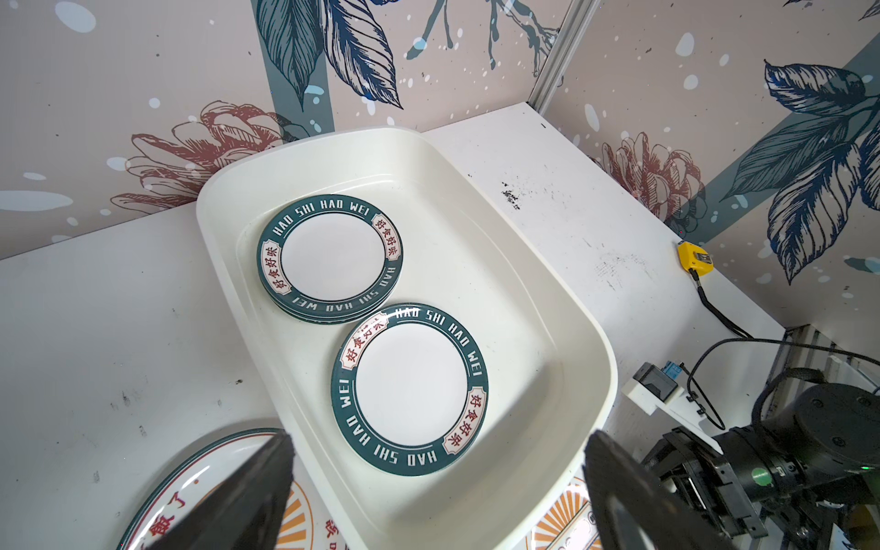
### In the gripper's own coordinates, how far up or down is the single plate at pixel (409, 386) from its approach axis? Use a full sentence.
For the arm to point straight at the single plate at pixel (409, 386), its up/down shift in the gripper's own frame is 19 cm down.

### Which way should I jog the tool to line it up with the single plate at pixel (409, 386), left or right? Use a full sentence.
To line up with the single plate at pixel (409, 386), the gripper must shift left.

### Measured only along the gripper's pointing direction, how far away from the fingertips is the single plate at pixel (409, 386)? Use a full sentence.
The approach depth from the fingertips to the single plate at pixel (409, 386) is about 20 cm.

